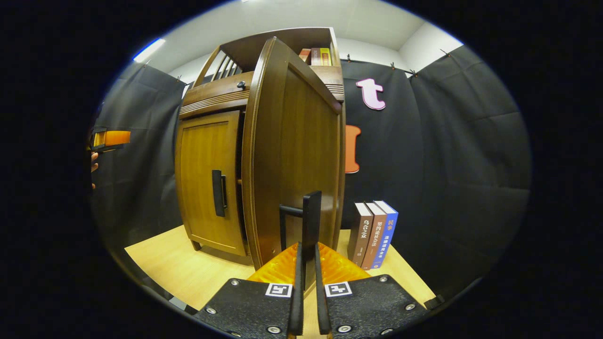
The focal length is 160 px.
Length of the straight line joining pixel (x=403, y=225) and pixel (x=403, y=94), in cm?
It comes to 102.9 centimeters.
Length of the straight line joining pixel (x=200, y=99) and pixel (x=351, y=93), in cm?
It comes to 84.4 centimeters.
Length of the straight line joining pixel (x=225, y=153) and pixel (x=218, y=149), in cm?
It comes to 3.2 centimeters.
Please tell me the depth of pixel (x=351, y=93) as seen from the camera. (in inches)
About 31.8 inches from the camera.
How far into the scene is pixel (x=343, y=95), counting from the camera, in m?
0.331 meters.
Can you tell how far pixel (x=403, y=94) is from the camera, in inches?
Roughly 29.8 inches from the viewpoint.
